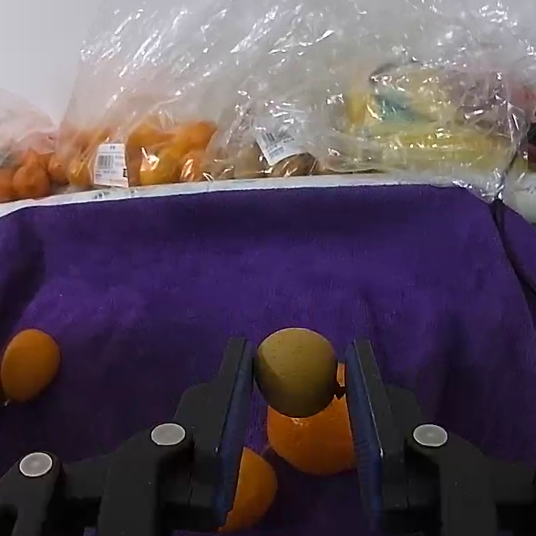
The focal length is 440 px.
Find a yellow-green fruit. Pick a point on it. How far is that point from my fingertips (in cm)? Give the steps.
Where the fingertips would meet: at (302, 361), depth ≈ 12.9 cm
Yellow-green fruit: at (296, 372), depth ≈ 11.2 cm
Forward = object depth - fingertip depth = 11.2 - 12.9 = -1.7 cm
Right of the fingertips ≈ -0.2 cm
Down from the fingertips ≈ -0.2 cm
Straight-line distance = √(forward² + right² + down²) = √((-1.7)² + (-0.2)² + (-0.2)²) = 1.7 cm
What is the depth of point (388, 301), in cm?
21.9
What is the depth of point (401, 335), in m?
0.20
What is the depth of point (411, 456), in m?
0.07
